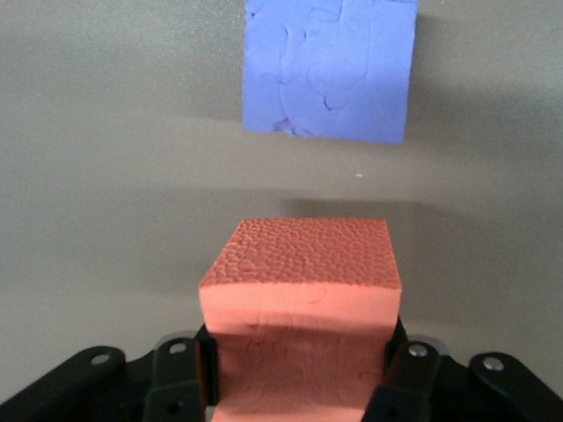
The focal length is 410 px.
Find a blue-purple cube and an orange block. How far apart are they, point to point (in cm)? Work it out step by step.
Blue-purple cube: pixel (332, 55), depth: about 14.8 cm
Orange block: pixel (299, 306), depth: about 11.7 cm
Offset in the image plane: about 8.2 cm
Depth offset = 14.8 - 11.7 = 3.1 cm
Straight-line distance = sqrt(offset in the image plane^2 + depth offset^2) = sqrt(8.2^2 + 3.1^2) = 8.8 cm
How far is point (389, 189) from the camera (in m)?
0.219
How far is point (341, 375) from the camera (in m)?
0.123
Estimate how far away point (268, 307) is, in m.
0.117
